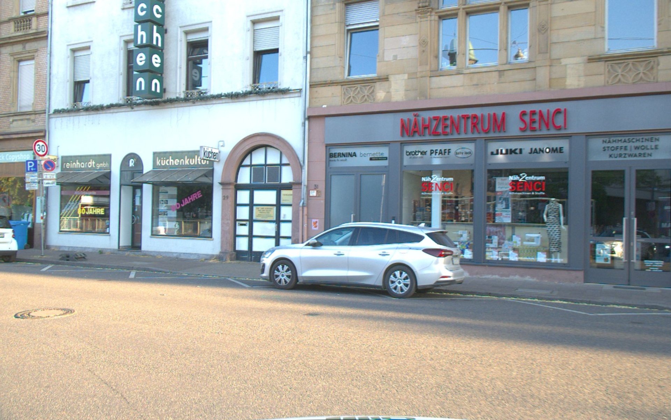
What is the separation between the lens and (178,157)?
19611 millimetres

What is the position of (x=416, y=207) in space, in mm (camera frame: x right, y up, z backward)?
(2440, -21, -18255)

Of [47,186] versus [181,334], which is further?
[47,186]

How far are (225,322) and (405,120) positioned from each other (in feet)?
31.5

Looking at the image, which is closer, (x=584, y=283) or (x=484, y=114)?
(x=584, y=283)

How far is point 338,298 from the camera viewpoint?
36.3ft

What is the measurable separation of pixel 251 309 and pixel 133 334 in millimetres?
2445

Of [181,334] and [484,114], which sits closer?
[181,334]

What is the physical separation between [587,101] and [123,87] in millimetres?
15866

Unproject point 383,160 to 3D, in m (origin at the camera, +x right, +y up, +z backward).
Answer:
(1.25, 1.30, -16.52)

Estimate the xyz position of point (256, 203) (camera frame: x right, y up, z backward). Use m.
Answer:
(-2.75, 0.09, -18.46)

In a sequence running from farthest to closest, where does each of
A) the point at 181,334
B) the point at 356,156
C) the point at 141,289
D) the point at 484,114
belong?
the point at 356,156 > the point at 484,114 > the point at 141,289 > the point at 181,334

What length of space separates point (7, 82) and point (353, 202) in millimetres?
16710

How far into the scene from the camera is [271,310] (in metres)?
9.23

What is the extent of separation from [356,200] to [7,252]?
1158 centimetres

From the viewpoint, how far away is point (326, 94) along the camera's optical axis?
56.5 feet

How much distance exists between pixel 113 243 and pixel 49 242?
136 inches

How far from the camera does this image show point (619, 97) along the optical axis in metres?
13.7

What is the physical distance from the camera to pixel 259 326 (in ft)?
25.3

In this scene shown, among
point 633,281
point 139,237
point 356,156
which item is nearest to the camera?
point 633,281

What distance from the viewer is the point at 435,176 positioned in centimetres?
1571

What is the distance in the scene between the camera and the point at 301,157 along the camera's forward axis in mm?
17498

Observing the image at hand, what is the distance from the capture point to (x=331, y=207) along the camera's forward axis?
17.1 m
